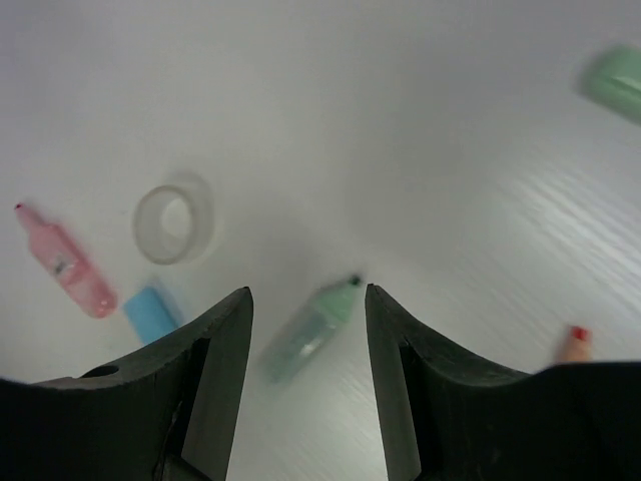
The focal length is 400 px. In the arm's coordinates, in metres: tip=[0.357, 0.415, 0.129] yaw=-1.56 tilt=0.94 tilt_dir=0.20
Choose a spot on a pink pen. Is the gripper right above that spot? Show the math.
Pink pen: at (52, 246)
Spot straight below the gripper: (350, 281)
Error right in the picture ≈ -0.219 m
Error up in the picture ≈ 0.025 m
Picture right, in the arm's axes = (cos(yaw), sin(yaw)) = (cos(-1.56), sin(-1.56)) = (0.011, -1.000)
Picture up, in the arm's axes = (-sin(yaw), cos(yaw)) = (1.000, 0.011)
Move = error right * picture right + error up * picture up = -0.219 * (0.011, -1.000) + 0.025 * (1.000, 0.011) = (0.023, 0.219) m
Goal = tip + move = (0.357, 0.415) + (0.023, 0.219) = (0.380, 0.634) m
Distance to move = sqrt(0.023^2 + 0.219^2) = 0.220 m
Lined up (within 0.02 m)? 0.220 >= 0.02, so no
